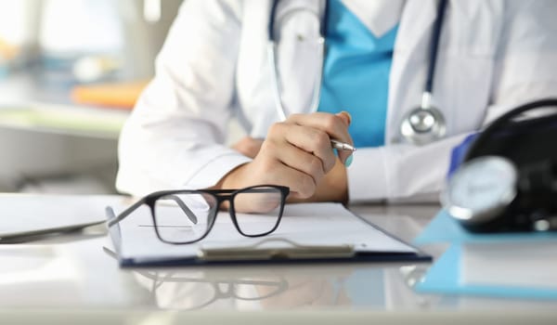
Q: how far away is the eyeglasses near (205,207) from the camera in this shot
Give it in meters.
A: About 1.045 meters
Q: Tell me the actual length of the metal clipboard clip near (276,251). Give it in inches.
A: About 4.3 inches
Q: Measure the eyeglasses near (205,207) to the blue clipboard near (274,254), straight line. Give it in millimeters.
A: About 128 millimeters
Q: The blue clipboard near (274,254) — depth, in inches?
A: About 36.7 inches
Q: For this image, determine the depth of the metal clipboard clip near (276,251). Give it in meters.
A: About 0.934 meters
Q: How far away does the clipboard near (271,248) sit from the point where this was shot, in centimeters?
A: About 93.8 centimeters
